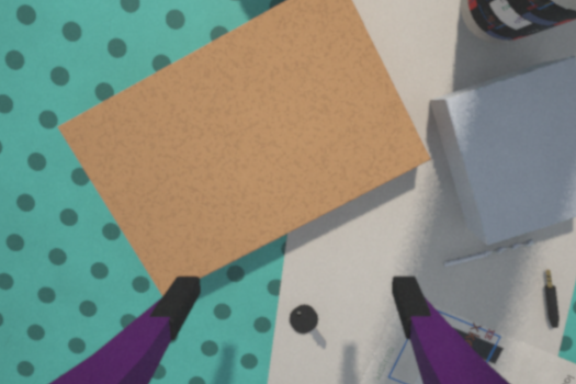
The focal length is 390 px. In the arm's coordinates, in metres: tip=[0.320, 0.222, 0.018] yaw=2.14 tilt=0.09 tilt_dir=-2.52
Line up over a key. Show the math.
Key: pixel (306, 323)
Going straight down, the gripper lands at: (307, 215)
Error right in the picture ≈ -0.002 m
Error up in the picture ≈ -0.095 m
Picture right, in the arm's axes = (cos(yaw), sin(yaw)) = (cos(2.14), sin(2.14)) = (-0.539, 0.842)
Picture up, in the arm's axes = (-sin(yaw), cos(yaw)) = (-0.842, -0.539)
Move = error right × picture right + error up × picture up = -0.002 × (-0.539, 0.842) + (-0.095) × (-0.842, -0.539) = (0.081, 0.050) m
Target = tip + move = (0.320, 0.222) + (0.081, 0.050) = (0.401, 0.272) m
Length of the move = √(0.081² + 0.050²) = 0.095 m
Lined up before moving (within 0.02 m)? 0.095 ≥ 0.02, so no
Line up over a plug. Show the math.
Plug: pixel (552, 301)
Going straight down, the gripper lands at: (307, 215)
Error right in the picture ≈ 0.188 m
Error up in the picture ≈ -0.074 m
Picture right, in the arm's axes = (cos(yaw), sin(yaw)) = (cos(2.14), sin(2.14)) = (-0.539, 0.842)
Picture up, in the arm's axes = (-sin(yaw), cos(yaw)) = (-0.842, -0.539)
Move = error right × picture right + error up × picture up = 0.188 × (-0.539, 0.842) + (-0.074) × (-0.842, -0.539) = (-0.039, 0.198) m
Target = tip + move = (0.320, 0.222) + (-0.039, 0.198) = (0.281, 0.420) m
Length of the move = √((-0.039)² + 0.198²) = 0.202 m
Lined up before moving (within 0.02 m)? 0.202 ≥ 0.02, so no
